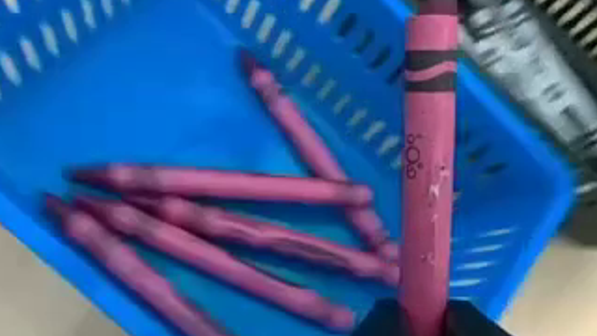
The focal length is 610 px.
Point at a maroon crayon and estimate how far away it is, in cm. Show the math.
Pixel: (208, 183)
Endpoints: (69, 173), (371, 194)
Apparent span = √((371 − 69)² + (194 − 173)²) = 303 px
Actual span ≈ 9.1 cm
Distance = focal length × actual span / apparent span = 610 × 9.1 / 303 = 18.3 cm
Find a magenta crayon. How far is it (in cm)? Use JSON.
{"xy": [107, 249], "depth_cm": 16.9}
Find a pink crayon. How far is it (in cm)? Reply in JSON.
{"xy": [124, 217], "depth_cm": 17.3}
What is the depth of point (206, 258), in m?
0.180
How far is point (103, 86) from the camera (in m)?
0.187
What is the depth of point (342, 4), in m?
0.179
